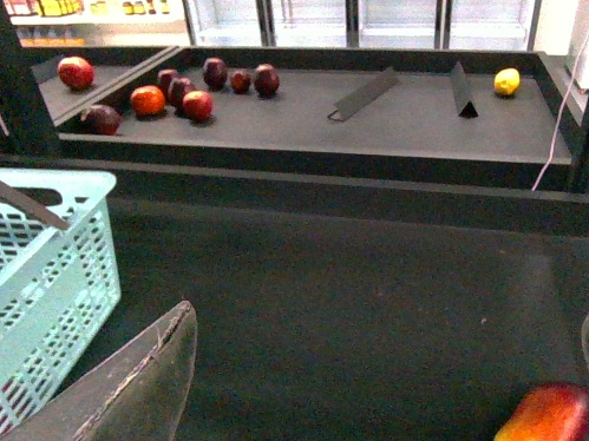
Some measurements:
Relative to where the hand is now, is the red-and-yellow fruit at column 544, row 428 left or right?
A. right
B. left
A
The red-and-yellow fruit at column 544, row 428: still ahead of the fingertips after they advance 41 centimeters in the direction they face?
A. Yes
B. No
B
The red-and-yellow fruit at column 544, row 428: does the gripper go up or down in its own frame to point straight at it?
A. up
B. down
B
